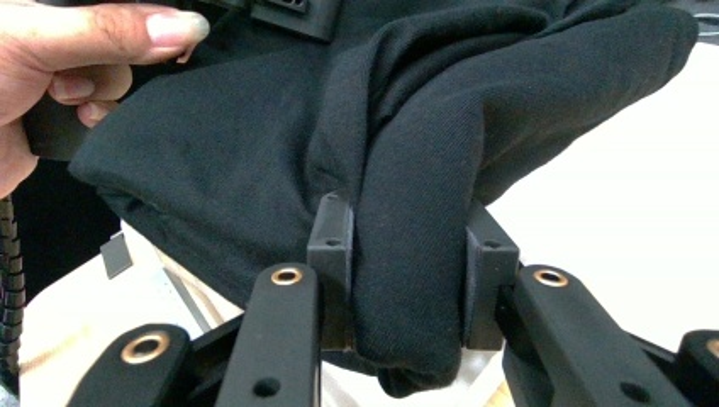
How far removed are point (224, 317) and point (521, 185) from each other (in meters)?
0.230

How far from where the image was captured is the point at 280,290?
0.219 feet

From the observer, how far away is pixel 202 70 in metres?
0.139

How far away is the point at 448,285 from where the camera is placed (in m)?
0.079

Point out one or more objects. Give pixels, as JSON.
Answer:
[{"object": "black cloth", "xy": [255, 134]}]

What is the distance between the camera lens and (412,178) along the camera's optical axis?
82 millimetres

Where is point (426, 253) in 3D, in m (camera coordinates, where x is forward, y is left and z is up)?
(0.079, -0.015, -0.010)

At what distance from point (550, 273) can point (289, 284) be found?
51 millimetres

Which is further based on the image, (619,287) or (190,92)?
(619,287)

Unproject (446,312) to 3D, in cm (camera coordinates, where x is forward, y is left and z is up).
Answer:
(7.8, -1.9, -2.3)

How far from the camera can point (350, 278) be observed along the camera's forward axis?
3.08 inches

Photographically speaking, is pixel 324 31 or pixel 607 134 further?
pixel 607 134

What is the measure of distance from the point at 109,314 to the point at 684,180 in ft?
1.360

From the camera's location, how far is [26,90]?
0.434 feet

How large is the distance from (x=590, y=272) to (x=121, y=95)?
265 mm

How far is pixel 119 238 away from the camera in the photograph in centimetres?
32.4

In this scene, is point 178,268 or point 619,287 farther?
point 178,268

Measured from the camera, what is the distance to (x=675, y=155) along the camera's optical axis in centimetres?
25.6
